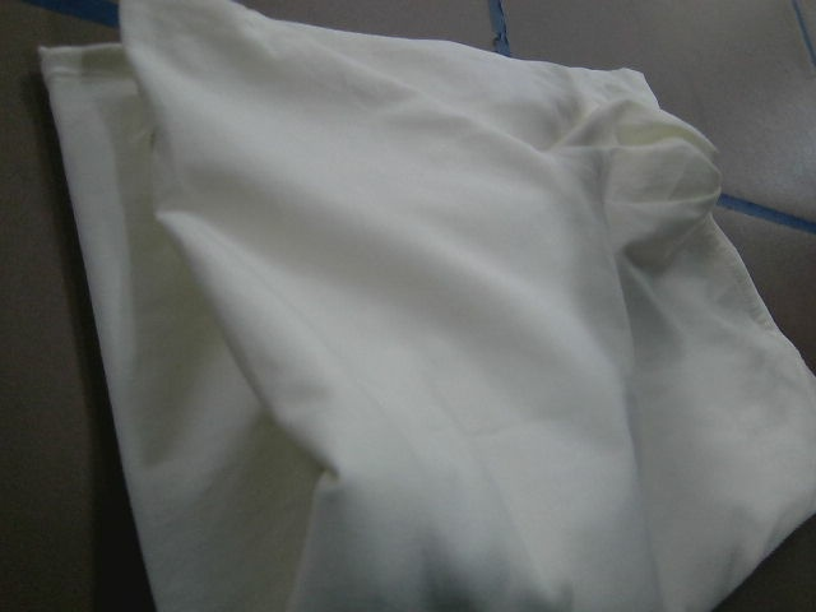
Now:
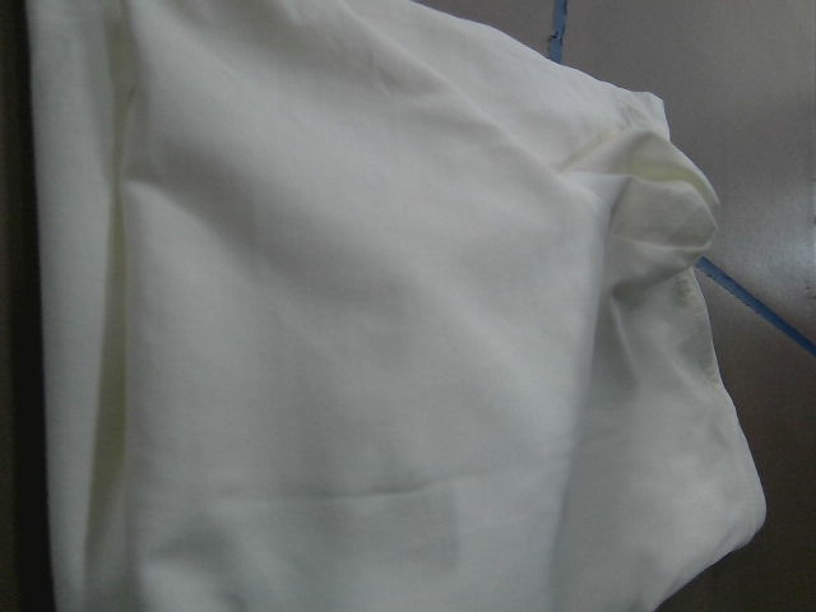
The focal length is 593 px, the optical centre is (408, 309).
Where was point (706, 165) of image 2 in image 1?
[693, 102]
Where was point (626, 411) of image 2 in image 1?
[683, 368]
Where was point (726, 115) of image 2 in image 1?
[698, 47]
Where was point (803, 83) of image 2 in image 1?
out of view
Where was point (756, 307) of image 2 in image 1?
[790, 223]
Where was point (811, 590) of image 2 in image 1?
out of view
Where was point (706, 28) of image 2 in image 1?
out of view
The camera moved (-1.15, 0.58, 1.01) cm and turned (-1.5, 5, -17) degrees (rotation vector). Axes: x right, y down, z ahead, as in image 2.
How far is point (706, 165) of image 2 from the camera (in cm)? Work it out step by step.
In image 1: (693, 102)
Lens distortion: small
Without the rotation = (693, 102) rotated by (1.5, -5, 17) degrees = (682, 176)
Shift in x = 682 − 706 = -24 px
Pixels from centre = 682 − 408 = 274 px
Depth = (focal length × move right − pixels from centre × move ahead) ÷ shift = (593 × (-1.15) − 274 × 1.01) ÷ (-24) = (-681.95 − 276.74) ÷ (-24) = -958.69 ÷ (-24) = 39.9 cm
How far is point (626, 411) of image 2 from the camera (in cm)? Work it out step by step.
In image 1: (683, 368)
Lens distortion: small
Without the rotation = (683, 368) rotated by (1.5, -5, 17) degrees = (597, 418)
Shift in x = 597 − 626 = -29 px
Pixels from centre = 597 − 408 = 189 px
Depth = (focal length × move right − pixels from centre × move ahead) ÷ shift = (593 × (-1.15) − 189 × 1.01) ÷ (-29) = (-681.95 − 190.89) ÷ (-29) = -872.84 ÷ (-29) = 30.1 cm
